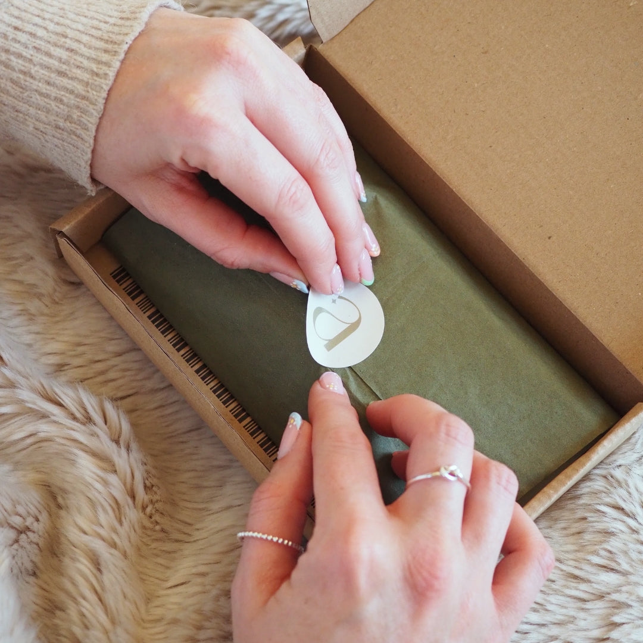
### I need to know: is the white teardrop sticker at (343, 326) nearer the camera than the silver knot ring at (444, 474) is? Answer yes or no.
no

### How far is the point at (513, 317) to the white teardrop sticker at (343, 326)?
6.8 centimetres

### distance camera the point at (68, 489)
34.5 centimetres

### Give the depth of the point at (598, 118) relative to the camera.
34.6 centimetres

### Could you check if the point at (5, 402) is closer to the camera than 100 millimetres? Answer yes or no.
no

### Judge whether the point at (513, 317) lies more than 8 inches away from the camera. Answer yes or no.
yes

